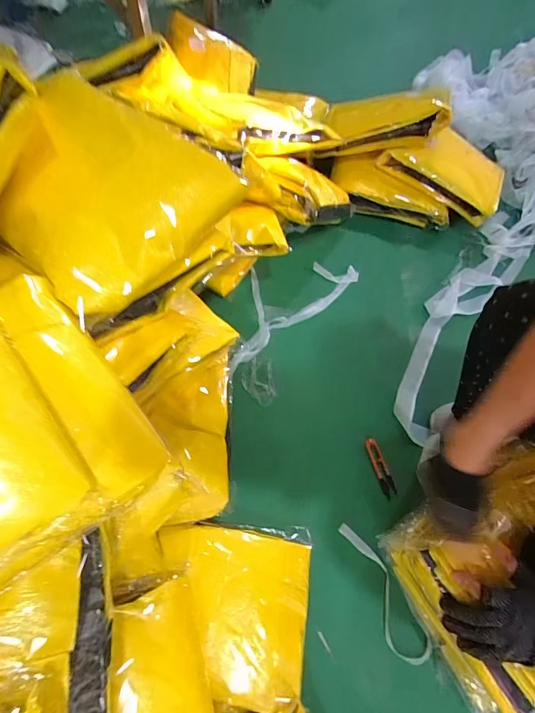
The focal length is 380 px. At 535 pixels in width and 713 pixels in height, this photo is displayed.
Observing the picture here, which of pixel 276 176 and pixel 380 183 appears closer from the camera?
pixel 276 176

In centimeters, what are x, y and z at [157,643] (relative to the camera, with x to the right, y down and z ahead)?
(-14.8, 38.4, 50.7)

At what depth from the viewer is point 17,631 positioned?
1.011 feet

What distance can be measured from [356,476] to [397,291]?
46.3 cm

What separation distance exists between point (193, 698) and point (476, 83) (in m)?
1.688

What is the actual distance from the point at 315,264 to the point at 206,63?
0.619 m

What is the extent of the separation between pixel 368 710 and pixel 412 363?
0.668 meters

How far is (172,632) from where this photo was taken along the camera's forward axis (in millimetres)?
522

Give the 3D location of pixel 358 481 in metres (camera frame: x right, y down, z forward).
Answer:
(0.193, 0.265, 0.806)

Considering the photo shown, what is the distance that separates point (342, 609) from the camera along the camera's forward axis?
715 millimetres

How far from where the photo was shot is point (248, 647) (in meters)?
0.585

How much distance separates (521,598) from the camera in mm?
506

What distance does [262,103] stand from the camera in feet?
2.884

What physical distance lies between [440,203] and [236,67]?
651 mm

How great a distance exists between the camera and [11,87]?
346 mm

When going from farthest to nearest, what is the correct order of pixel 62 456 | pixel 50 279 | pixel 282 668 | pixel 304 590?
pixel 304 590
pixel 282 668
pixel 50 279
pixel 62 456

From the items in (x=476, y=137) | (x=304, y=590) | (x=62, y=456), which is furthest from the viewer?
(x=476, y=137)

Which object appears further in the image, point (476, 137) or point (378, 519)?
point (476, 137)

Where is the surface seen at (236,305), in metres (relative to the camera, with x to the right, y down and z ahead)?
(-0.076, -0.123, 0.918)

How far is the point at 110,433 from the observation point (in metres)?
0.343

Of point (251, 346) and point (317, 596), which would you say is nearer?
point (317, 596)

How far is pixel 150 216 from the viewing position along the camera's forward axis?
0.416 metres

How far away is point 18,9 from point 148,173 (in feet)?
5.119
